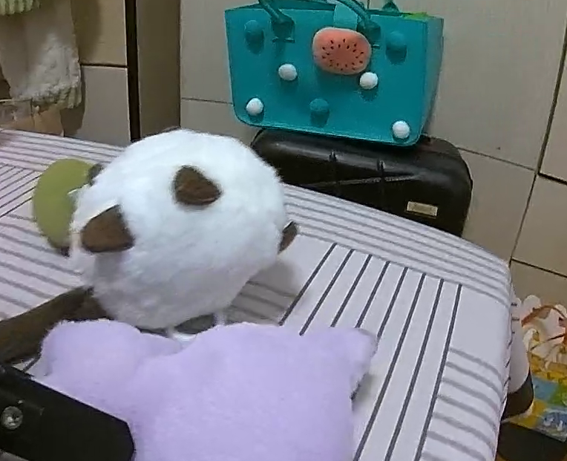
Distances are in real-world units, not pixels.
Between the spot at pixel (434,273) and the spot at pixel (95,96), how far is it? 117.5 cm
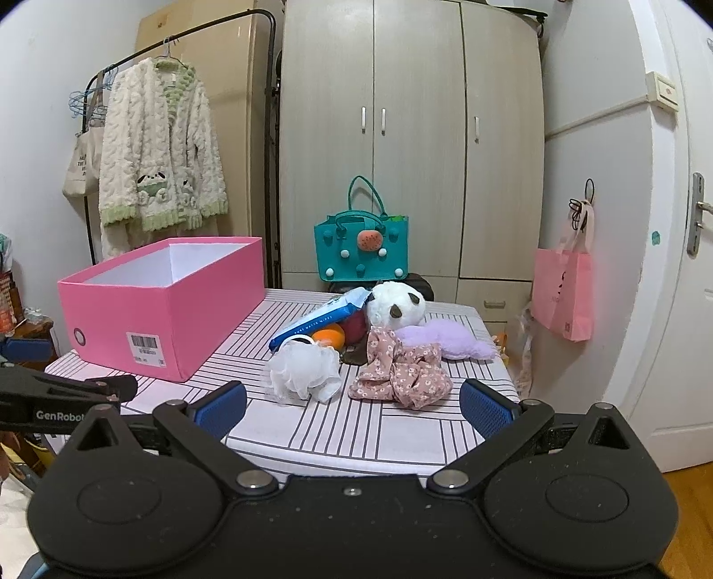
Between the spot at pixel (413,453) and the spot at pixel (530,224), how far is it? 124.8 cm
